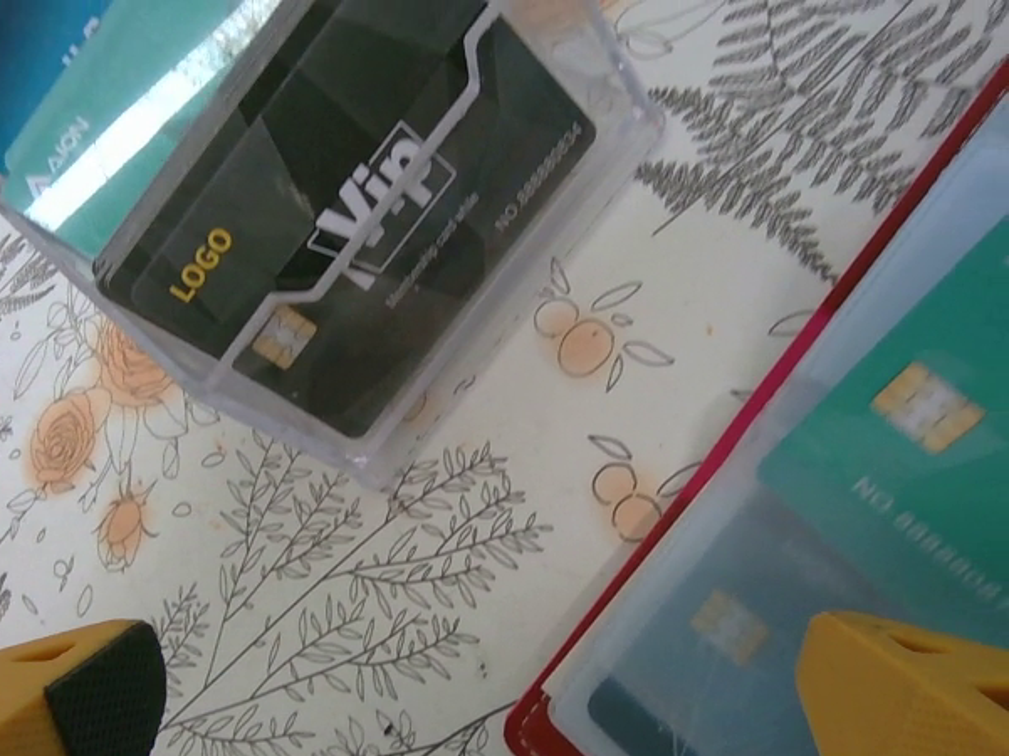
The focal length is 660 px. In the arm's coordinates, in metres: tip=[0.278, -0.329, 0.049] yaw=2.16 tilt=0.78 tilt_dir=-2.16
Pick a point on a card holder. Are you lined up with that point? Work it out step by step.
Card holder: at (548, 753)
Spot straight below the gripper: (555, 629)
Gap right in the picture ≈ -0.002 m
Gap up in the picture ≈ -0.023 m
Picture right, in the arm's axes = (cos(yaw), sin(yaw)) = (cos(2.16), sin(2.16)) = (-0.556, 0.831)
Picture up, in the arm's axes = (-sin(yaw), cos(yaw)) = (-0.831, -0.556)
Move = gap right * picture right + gap up * picture up = -0.002 * (-0.556, 0.831) + (-0.023) * (-0.831, -0.556) = (0.020, 0.011) m
New position = tip + move = (0.278, -0.329) + (0.020, 0.011) = (0.298, -0.318) m
Distance to move = sqrt(0.020^2 + 0.011^2) = 0.023 m
Lined up (within 0.02 m)? 0.023 >= 0.02, so no
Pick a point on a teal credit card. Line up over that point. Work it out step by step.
Teal credit card: at (925, 454)
Spot straight below the gripper: (555, 629)
Gap right in the picture ≈ 0.063 m
Gap up in the picture ≈ 0.026 m
Picture right, in the arm's axes = (cos(yaw), sin(yaw)) = (cos(2.16), sin(2.16)) = (-0.556, 0.831)
Picture up, in the arm's axes = (-sin(yaw), cos(yaw)) = (-0.831, -0.556)
Move = gap right * picture right + gap up * picture up = 0.063 * (-0.556, 0.831) + 0.026 * (-0.831, -0.556) = (-0.057, 0.038) m
New position = tip + move = (0.278, -0.329) + (-0.057, 0.038) = (0.221, -0.291) m
Distance to move = sqrt((-0.057)^2 + 0.038^2) = 0.069 m
Lined up before moving (within 0.02 m)? 0.069 >= 0.02, so no
